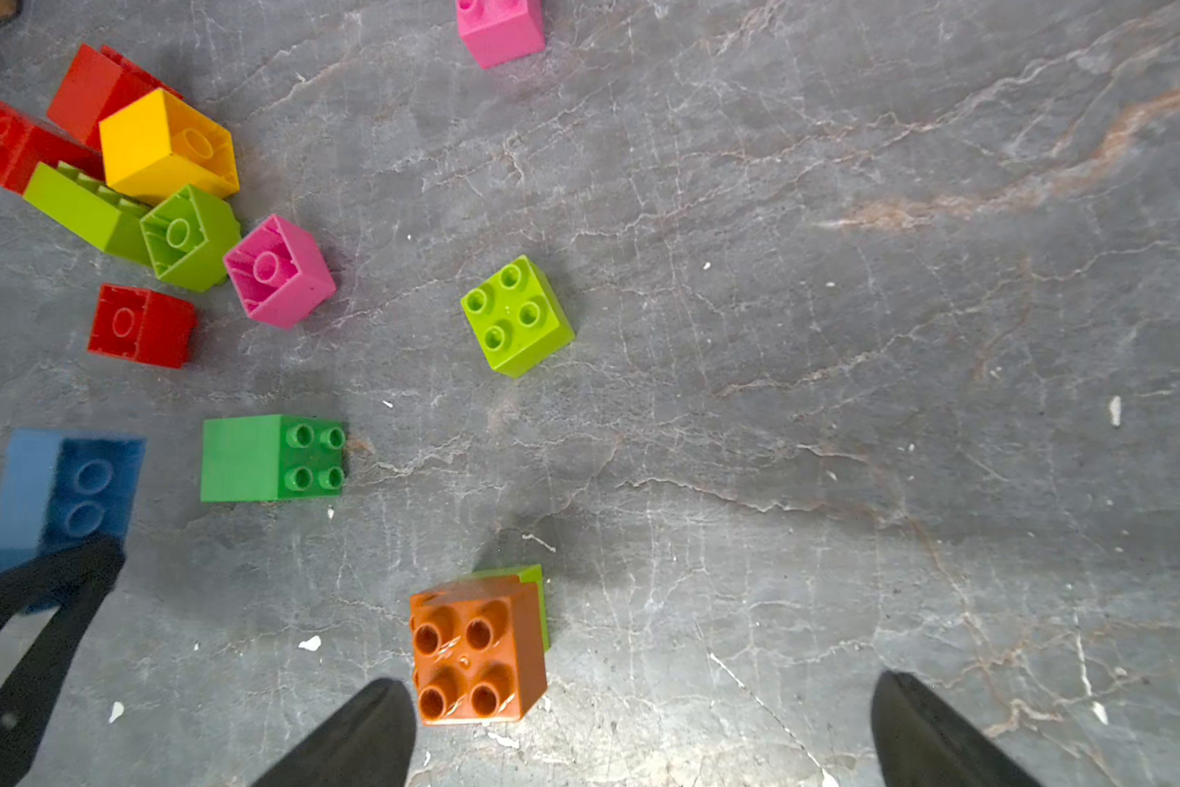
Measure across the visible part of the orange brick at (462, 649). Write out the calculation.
Real size ≈ 3.7 cm
Edge pixels: (414, 652), (545, 644)
Size in pixels = sqrt((545 - 414)^2 + (652 - 644)^2) = 131 px
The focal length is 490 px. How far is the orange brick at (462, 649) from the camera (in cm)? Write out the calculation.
Depth = focal length * real size / size in pixels = 490 * 3.7 / 131 = 13.8 cm
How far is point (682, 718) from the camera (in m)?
0.183
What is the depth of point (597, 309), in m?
0.204
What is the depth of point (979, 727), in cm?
16.2
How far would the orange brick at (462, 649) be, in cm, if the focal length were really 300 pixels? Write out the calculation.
Depth = focal length * real size / size in pixels = 300 * 3.7 / 131 = 8.5 cm
